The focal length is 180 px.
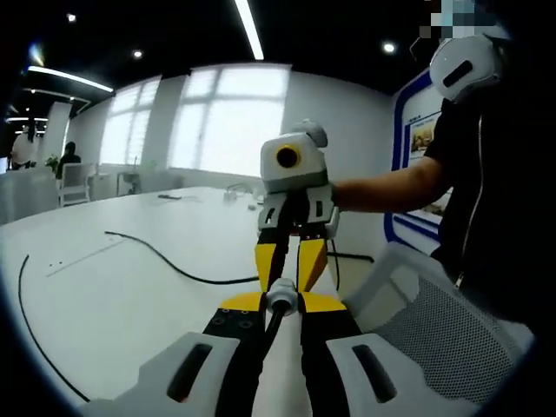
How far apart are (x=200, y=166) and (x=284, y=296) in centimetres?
273.1

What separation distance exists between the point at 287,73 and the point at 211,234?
2599 mm

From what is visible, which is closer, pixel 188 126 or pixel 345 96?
pixel 345 96

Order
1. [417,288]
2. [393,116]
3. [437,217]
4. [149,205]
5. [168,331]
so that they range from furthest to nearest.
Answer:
[393,116], [437,217], [149,205], [417,288], [168,331]

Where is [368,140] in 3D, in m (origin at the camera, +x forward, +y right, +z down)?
(2.148, 1.175, -0.936)

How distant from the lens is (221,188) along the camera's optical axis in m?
2.46

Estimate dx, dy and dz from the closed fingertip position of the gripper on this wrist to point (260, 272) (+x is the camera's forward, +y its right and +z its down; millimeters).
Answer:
(31, -21, -7)

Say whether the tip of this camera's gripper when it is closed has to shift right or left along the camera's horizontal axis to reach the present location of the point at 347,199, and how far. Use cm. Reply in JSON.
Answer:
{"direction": "right", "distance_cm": 10.7}

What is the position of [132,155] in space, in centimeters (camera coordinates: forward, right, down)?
(249.0, -277.5, -102.6)

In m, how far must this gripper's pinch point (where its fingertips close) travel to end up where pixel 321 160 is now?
0.14

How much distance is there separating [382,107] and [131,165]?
14.161 feet

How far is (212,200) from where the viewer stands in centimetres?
127.1

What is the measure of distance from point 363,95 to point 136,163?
153.17 inches

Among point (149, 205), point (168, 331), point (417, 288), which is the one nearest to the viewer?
point (168, 331)

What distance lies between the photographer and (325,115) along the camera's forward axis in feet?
7.12

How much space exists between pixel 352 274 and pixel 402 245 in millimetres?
1962

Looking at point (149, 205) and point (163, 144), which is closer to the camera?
point (149, 205)

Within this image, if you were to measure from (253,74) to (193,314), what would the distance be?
115.78 inches

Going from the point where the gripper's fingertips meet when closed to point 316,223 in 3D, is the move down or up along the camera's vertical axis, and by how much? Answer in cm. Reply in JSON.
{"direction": "up", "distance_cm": 4.6}

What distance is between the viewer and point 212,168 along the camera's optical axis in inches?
96.81

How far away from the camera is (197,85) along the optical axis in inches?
88.48

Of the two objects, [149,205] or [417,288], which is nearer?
[417,288]

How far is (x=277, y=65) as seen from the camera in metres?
2.12

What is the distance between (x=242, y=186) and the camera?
240.9 centimetres

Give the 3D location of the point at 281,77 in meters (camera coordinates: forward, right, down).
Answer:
(2.162, -0.002, -1.909)

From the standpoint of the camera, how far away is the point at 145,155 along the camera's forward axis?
8.071 feet

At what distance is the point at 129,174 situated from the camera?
91.50 inches
